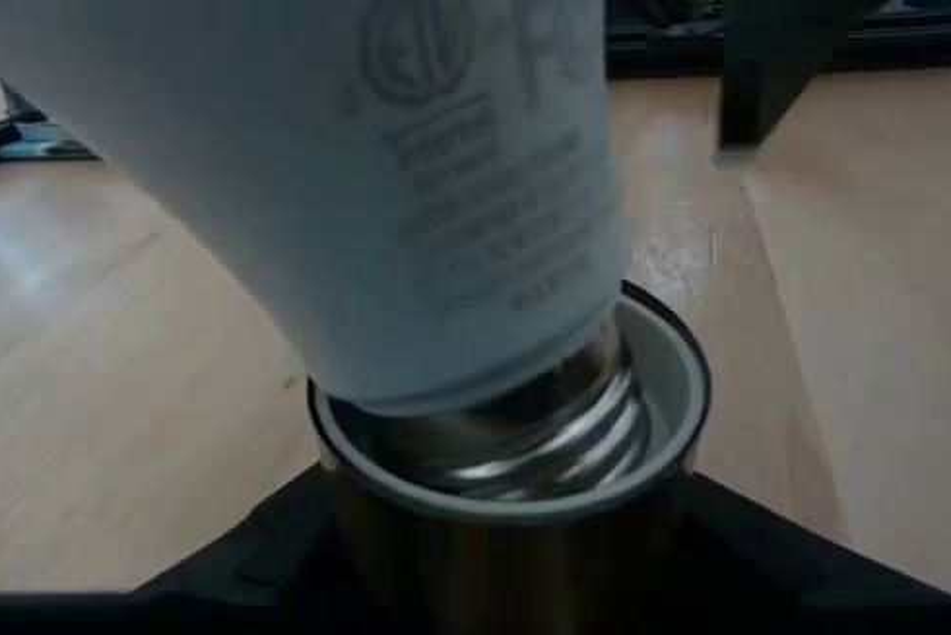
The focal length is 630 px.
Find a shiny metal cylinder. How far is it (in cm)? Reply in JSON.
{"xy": [509, 581], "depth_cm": 6.2}
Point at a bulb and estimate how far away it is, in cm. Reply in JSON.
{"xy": [365, 136], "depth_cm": 4.6}
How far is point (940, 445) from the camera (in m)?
0.145
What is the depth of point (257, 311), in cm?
22.8
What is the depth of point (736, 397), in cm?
16.5
